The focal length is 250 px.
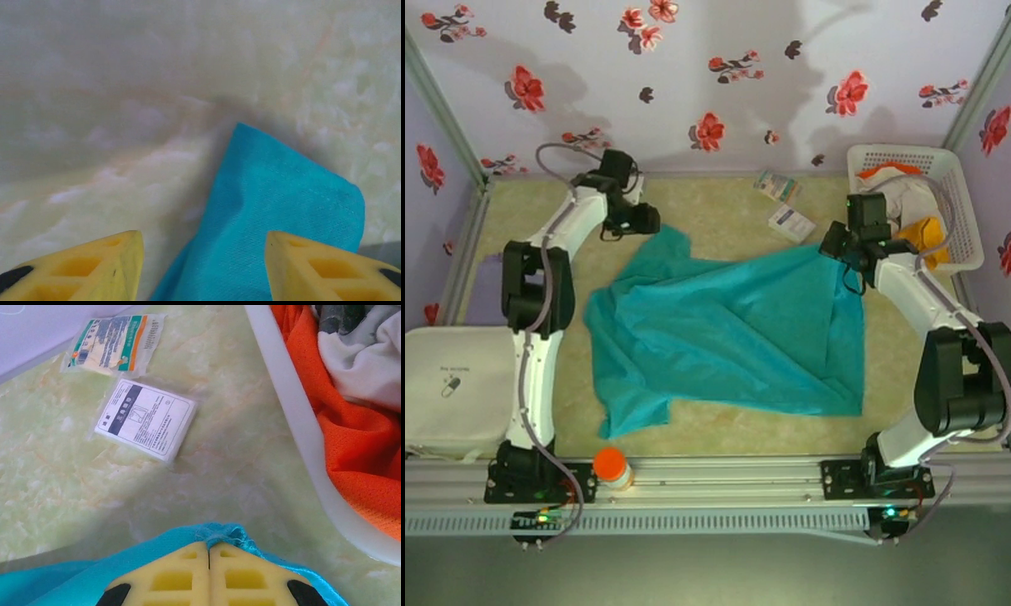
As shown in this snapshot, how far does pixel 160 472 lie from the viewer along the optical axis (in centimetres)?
26.4

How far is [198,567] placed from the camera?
0.07m

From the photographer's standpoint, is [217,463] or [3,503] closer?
[217,463]

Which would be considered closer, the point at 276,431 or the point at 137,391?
the point at 276,431

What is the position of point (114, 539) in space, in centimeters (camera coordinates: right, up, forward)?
(-8.8, -8.6, 25.9)

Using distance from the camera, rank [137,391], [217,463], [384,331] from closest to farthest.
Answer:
[384,331], [217,463], [137,391]

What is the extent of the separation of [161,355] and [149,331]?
3.9 cm

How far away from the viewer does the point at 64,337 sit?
0.37 metres

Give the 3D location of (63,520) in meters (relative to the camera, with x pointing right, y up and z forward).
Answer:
(-0.152, -0.073, 0.283)

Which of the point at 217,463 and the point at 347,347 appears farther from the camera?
the point at 217,463

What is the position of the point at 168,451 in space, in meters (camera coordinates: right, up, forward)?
(-0.030, 0.004, 0.246)

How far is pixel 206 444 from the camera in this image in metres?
0.26

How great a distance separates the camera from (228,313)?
291 mm

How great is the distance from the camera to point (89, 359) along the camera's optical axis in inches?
12.57

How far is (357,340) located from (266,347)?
2.44 inches

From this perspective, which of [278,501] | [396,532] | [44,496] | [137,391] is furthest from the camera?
[44,496]

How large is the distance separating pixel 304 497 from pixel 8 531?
1.092ft

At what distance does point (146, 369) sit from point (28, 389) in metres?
0.19

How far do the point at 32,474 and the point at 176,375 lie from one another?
21.5 cm

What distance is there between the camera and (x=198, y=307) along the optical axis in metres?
0.30

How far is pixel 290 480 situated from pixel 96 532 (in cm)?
20.2

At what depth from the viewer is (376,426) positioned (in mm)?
130

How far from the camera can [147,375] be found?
0.30m
